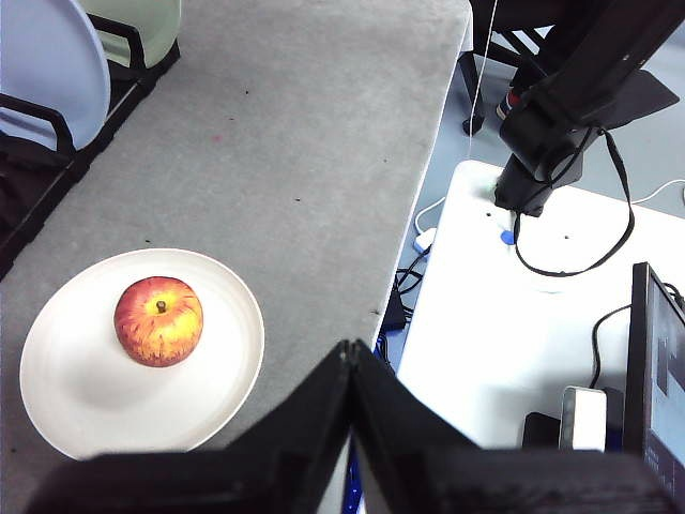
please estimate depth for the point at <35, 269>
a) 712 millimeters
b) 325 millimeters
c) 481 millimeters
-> c)
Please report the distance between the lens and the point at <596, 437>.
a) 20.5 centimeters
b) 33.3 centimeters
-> b)
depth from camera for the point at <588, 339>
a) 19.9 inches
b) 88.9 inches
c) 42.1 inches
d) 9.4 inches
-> a)
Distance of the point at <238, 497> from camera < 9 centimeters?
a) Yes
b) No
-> a)
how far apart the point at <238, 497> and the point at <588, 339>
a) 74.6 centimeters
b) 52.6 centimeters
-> b)
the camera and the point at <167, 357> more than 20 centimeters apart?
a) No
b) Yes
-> b)
